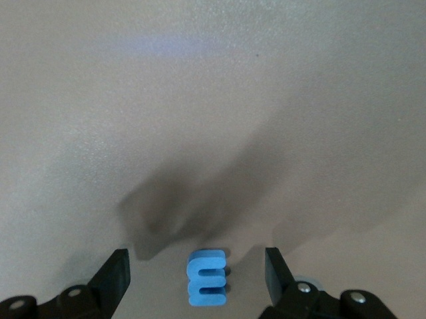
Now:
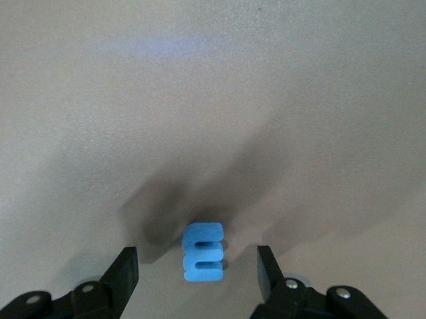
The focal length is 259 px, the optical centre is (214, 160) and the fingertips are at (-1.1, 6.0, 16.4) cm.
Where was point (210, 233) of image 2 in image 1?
[213, 261]
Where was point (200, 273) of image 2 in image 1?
[204, 298]
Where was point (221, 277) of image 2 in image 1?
[225, 301]
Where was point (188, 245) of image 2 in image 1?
[193, 272]
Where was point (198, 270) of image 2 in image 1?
[202, 295]
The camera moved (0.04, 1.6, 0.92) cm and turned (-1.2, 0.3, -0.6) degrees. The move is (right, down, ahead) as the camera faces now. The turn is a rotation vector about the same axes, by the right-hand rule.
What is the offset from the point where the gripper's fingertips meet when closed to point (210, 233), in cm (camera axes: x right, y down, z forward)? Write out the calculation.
In image 1: (213, 261)
Lens distortion: small
Without the rotation = (213, 261) rotated by (1.2, -0.3, 0.6) degrees = (211, 255)
Shift in y = 255 − 233 = 22 px
Pixels from centre = 255 − 160 = 95 px
Depth = (focal length × move down − pixels from centre × move ahead) ÷ shift = (259 × 1.6 − 95 × 0.92) ÷ 22 = (414.4 − 87.4) ÷ 22 = 327 ÷ 22 = 14.9 cm
Right of the camera = (x − centre x) × depth ÷ focal length = (210 − 214) × 14.9 ÷ 259 = -0.2 cm
Down from the camera = (y − centre y) × depth ÷ focal length = (233 − 160) × 14.9 ÷ 259 = 4.2 cm
Offset = (right, down, depth) − fingertips = (-0.2, 4.2, 14.9) − (-1.1, 6.0, 16.4) = (0.9, -1.8, -1.5) cm
Would the fingertips close on that exact spot? no
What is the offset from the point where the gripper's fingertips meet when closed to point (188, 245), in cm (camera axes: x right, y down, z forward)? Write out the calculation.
In image 1: (193, 272)
Lens distortion: small
Without the rotation = (193, 272) rotated by (1.2, -0.3, 0.6) degrees = (191, 265)
Shift in y = 265 − 245 = 20 px
Pixels from centre = 265 − 160 = 105 px
Depth = (focal length × move down − pixels from centre × move ahead) ÷ shift = (259 × 1.6 − 105 × 0.92) ÷ 20 = (414.4 − 96.6) ÷ 20 = 317.8 ÷ 20 = 15.9 cm
Right of the camera = (x − centre x) × depth ÷ focal length = (188 − 214) × 15.9 ÷ 259 = -1.6 cm
Down from the camera = (y − centre y) × depth ÷ focal length = (245 − 160) × 15.9 ÷ 259 = 5.2 cm
Offset = (right, down, depth) − fingertips = (-1.6, 5.2, 15.9) − (-1.1, 6.0, 16.4) = (-0.5, -0.8, -0.5) cm
Would the fingertips close on that exact spot? yes
